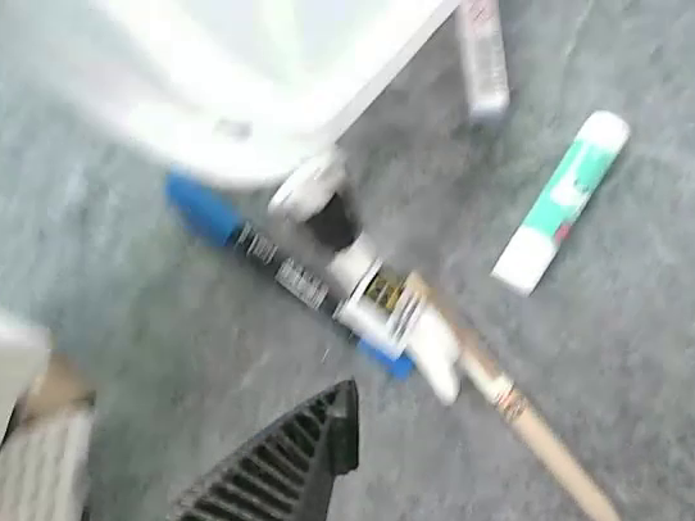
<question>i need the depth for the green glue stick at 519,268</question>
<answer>Its depth is about 26.3 centimetres.</answer>
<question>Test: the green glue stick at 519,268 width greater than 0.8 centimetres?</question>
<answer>Yes.</answer>
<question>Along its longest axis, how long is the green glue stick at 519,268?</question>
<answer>Around 9.4 centimetres, longest side.</answer>
